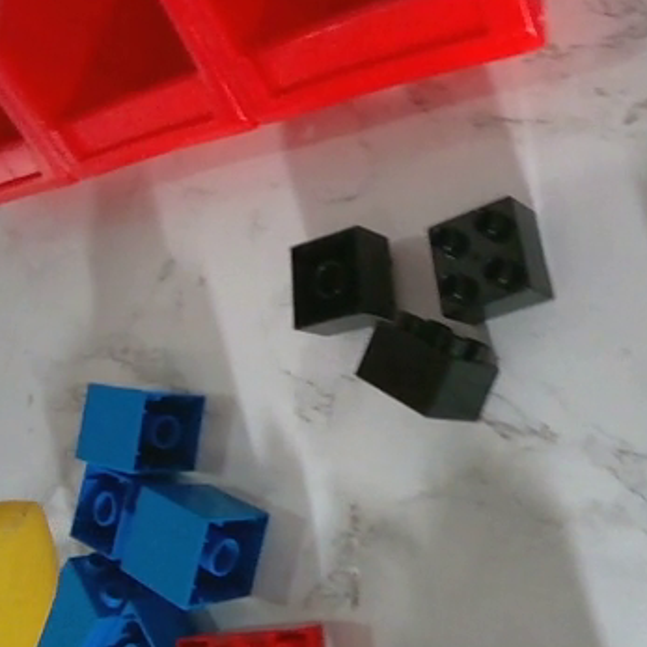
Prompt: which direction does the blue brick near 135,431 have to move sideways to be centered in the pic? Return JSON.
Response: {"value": "right"}

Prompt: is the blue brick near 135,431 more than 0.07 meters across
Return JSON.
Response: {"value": false}

